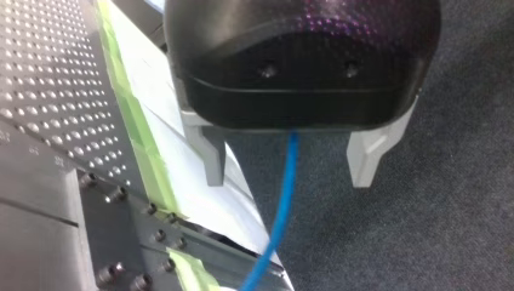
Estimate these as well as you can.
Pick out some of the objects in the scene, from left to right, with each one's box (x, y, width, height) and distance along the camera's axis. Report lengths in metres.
1. perforated metal panel: [0, 0, 144, 195], 0.330 m
2. metal bolt: [79, 173, 18, 16], 0.265 m
3. green tape: [97, 0, 84, 215], 0.374 m
4. metal bolt: [97, 266, 19, 20], 0.220 m
5. metal bolt: [105, 187, 22, 15], 0.290 m
6. white paper sheet: [109, 2, 159, 251], 0.545 m
7. metal bolt: [143, 202, 15, 14], 0.327 m
8. metal bolt: [153, 229, 13, 13], 0.310 m
9. metal bolt: [160, 258, 16, 15], 0.291 m
10. green tape: [167, 249, 54, 42], 0.310 m
11. metal bolt: [171, 238, 16, 12], 0.333 m

